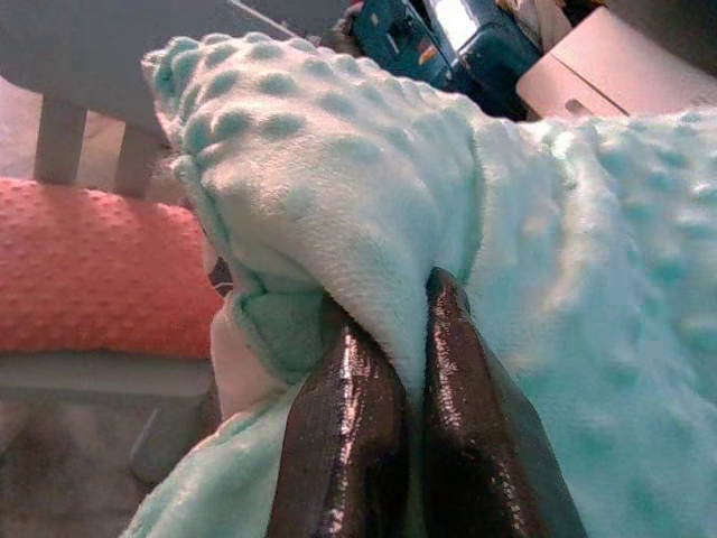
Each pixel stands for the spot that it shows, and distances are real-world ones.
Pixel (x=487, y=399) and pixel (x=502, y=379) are 6 mm apart.
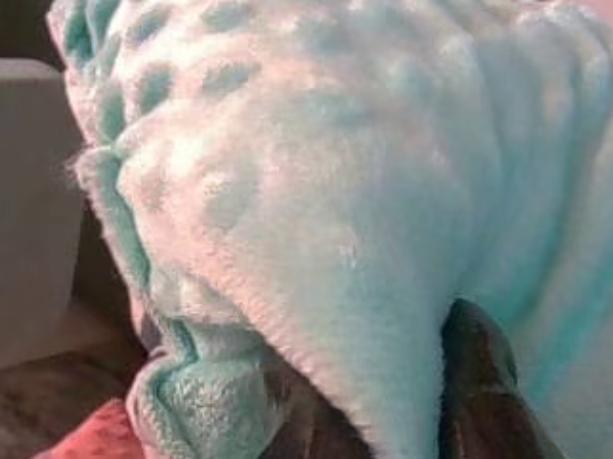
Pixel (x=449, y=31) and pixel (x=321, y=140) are 52 mm apart.
